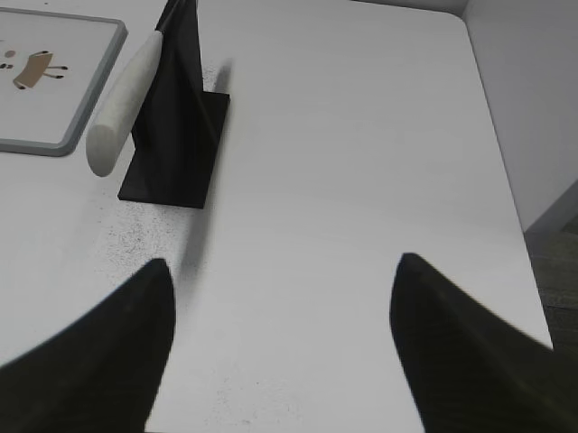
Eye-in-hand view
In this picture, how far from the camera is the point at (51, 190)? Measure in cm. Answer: The depth is 40.3 cm.
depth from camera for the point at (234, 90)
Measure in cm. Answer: Its depth is about 50.4 cm.
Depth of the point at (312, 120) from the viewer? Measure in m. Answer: I'd say 0.485 m.
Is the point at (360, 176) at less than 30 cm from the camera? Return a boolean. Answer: False
